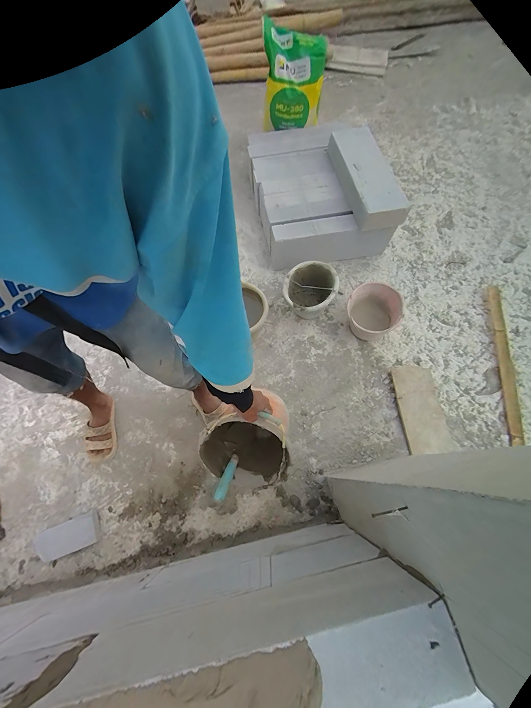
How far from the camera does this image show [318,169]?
4.619 ft

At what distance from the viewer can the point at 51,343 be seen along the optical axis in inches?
24.39

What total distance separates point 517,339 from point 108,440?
1.861m

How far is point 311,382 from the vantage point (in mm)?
1164

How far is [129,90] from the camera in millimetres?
141

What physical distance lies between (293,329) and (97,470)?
0.993 meters

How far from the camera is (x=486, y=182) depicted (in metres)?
1.747

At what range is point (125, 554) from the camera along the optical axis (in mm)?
908

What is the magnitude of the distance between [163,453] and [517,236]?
2.455 m

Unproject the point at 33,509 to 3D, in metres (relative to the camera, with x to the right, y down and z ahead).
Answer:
(-0.851, 0.570, 0.979)

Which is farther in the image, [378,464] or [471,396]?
[471,396]

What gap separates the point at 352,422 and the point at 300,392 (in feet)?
0.793

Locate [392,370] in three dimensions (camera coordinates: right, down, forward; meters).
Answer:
(0.544, 0.070, 1.147)

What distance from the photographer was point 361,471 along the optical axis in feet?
3.295

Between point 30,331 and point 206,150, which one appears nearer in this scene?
point 206,150

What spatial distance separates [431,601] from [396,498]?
131 mm

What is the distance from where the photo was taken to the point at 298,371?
1179 mm

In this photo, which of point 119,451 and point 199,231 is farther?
point 119,451

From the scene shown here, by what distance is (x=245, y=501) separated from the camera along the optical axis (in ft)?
3.235

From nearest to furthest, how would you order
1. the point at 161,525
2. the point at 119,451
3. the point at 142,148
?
1. the point at 142,148
2. the point at 161,525
3. the point at 119,451

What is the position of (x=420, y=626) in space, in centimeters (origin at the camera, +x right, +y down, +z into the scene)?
(21.4, 37.5, 36.8)

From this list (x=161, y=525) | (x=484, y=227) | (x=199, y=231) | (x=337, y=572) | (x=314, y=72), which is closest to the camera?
(x=199, y=231)

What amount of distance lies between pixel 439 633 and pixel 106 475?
3.512 ft
